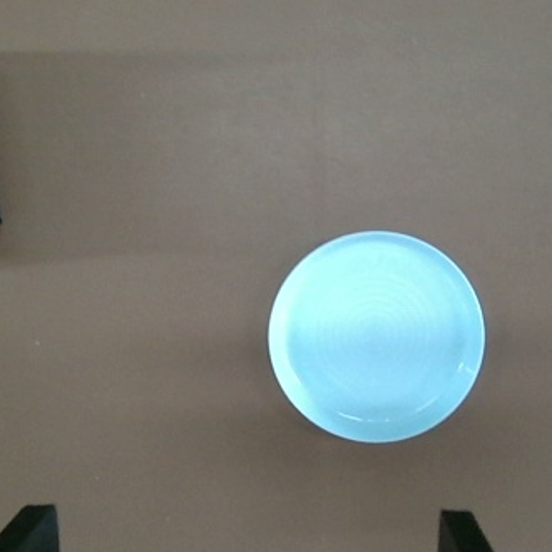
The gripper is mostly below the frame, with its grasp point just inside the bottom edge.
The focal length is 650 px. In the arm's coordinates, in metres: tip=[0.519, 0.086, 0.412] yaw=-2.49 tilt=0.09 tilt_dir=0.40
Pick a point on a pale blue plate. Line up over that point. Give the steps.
Pale blue plate: at (377, 333)
Spot straight below the gripper: (321, 313)
Gap right in the picture ≈ 0.048 m
Gap up in the picture ≈ -0.018 m
Picture right, in the arm's axes = (cos(yaw), sin(yaw)) = (cos(-2.49), sin(-2.49)) = (-0.795, -0.606)
Picture up, in the arm's axes = (-sin(yaw), cos(yaw)) = (0.606, -0.795)
Move = gap right × picture right + gap up × picture up = 0.048 × (-0.795, -0.606) + (-0.018) × (0.606, -0.795) = (-0.049, -0.015) m
Goal = tip + move = (0.519, 0.086) + (-0.049, -0.015) = (0.470, 0.071) m
Distance to move = √((-0.049)² + (-0.015)²) = 0.051 m
Lined up before the move (within 0.02 m)? 0.051 ≥ 0.02, so no
